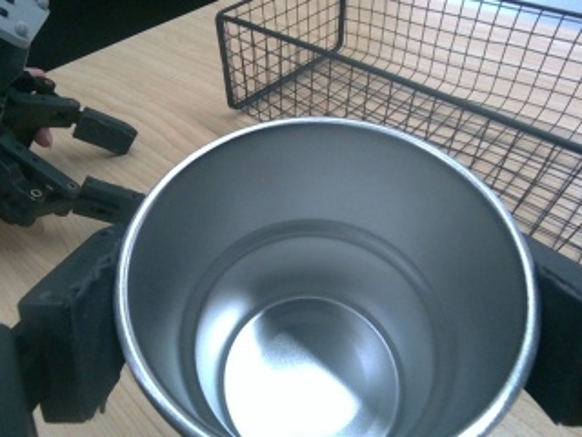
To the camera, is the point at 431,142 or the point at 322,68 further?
the point at 322,68

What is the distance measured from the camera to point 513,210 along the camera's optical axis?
24.6 centimetres

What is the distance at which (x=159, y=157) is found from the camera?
0.982 ft

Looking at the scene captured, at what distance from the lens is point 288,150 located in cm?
9.6

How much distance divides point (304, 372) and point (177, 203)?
5.8cm

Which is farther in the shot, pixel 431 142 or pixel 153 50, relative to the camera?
pixel 153 50

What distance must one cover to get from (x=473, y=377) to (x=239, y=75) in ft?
1.15

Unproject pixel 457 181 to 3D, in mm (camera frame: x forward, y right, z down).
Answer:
(88, 36, -8)

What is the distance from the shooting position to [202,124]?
1.069 feet

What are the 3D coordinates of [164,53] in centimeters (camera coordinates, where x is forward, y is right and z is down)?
(42.2, -13.8, -17.9)

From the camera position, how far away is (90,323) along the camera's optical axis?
0.07 metres

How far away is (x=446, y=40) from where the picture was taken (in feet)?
1.34

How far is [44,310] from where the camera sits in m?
0.06

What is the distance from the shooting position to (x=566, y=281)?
0.07m

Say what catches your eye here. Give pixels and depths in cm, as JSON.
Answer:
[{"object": "shiny steel cup", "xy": [322, 301], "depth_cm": 12.2}, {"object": "basket", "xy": [470, 82], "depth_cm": 35.0}]

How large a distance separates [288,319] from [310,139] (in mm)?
56

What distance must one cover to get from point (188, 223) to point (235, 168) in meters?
0.02
